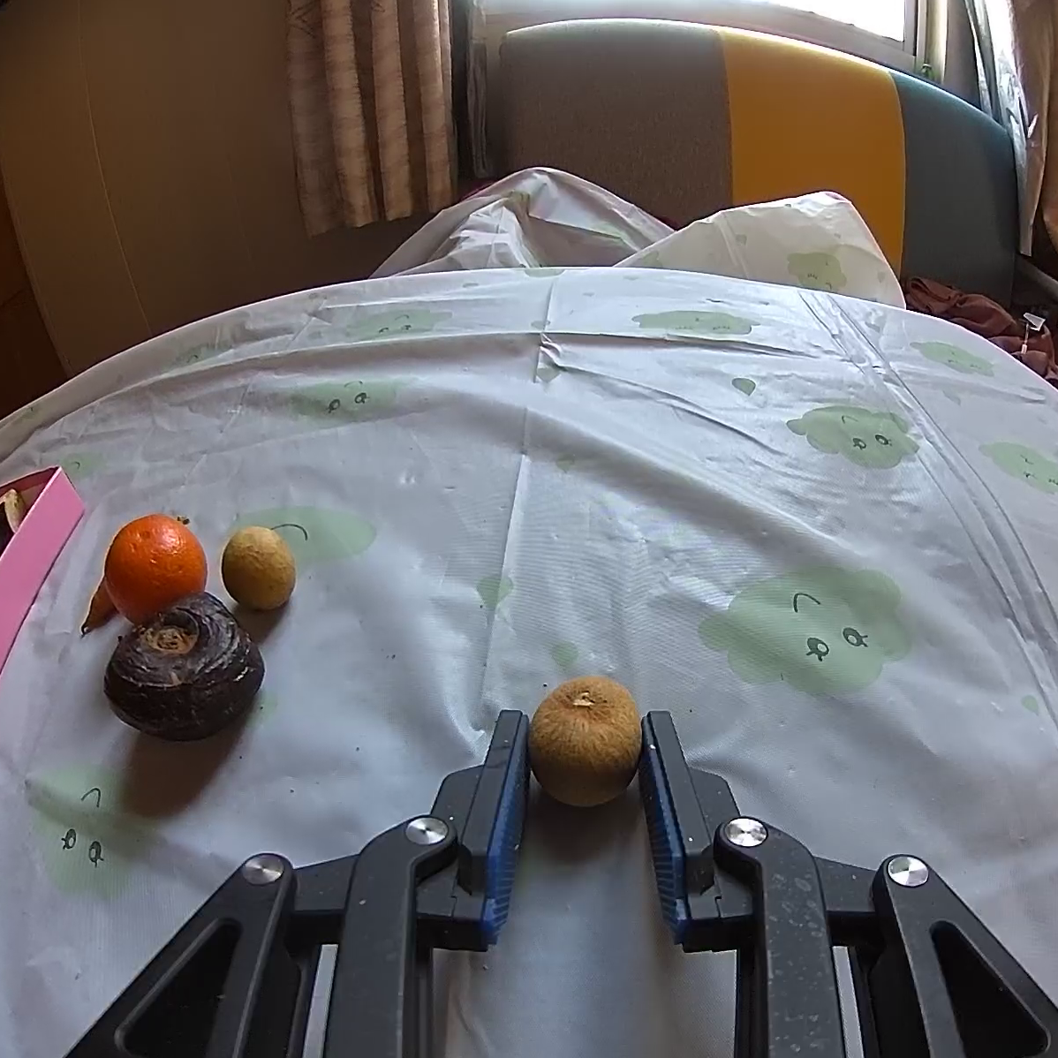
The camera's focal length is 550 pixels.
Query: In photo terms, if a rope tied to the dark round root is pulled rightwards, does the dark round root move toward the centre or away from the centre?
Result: toward the centre
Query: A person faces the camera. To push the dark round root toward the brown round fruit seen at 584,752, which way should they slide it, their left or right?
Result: left
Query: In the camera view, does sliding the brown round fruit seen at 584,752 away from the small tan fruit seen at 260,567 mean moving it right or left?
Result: right
